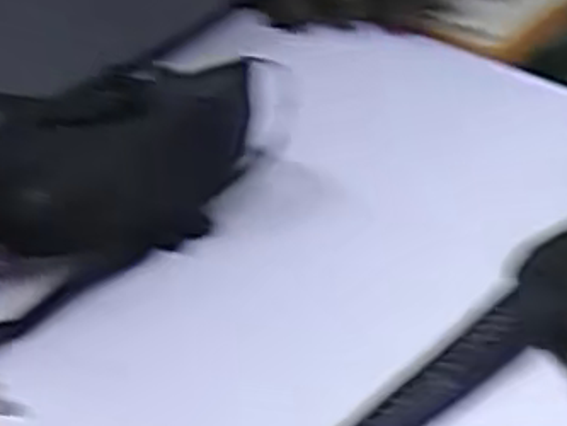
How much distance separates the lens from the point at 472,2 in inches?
41.71

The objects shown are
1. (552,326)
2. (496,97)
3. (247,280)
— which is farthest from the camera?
(496,97)

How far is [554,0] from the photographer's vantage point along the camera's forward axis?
1123 mm

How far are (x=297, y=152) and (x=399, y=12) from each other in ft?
0.834

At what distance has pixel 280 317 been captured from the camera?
791 millimetres

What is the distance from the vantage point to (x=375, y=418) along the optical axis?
671 millimetres

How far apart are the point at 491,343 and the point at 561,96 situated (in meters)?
0.314

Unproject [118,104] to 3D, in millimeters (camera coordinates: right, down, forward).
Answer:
(-125, -82, 821)

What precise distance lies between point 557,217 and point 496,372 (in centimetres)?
18.6

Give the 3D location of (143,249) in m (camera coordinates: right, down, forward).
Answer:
(-0.101, 0.026, 0.783)

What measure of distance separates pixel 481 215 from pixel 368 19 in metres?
0.302

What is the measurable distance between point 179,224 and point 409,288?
179 mm

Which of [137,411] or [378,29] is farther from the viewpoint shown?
[378,29]

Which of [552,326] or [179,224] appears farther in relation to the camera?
[179,224]

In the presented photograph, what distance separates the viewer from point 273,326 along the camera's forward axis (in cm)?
79.1

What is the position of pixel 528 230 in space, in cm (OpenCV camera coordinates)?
(19.2, 1.4, 82.7)

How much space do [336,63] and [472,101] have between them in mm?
129

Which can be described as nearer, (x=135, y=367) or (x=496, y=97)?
(x=135, y=367)

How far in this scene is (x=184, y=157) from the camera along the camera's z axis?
83.0cm

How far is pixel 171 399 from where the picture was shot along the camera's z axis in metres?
0.762

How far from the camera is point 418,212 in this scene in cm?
84.1

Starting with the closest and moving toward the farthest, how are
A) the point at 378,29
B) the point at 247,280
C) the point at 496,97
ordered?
the point at 247,280 < the point at 496,97 < the point at 378,29

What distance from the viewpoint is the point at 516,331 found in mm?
732
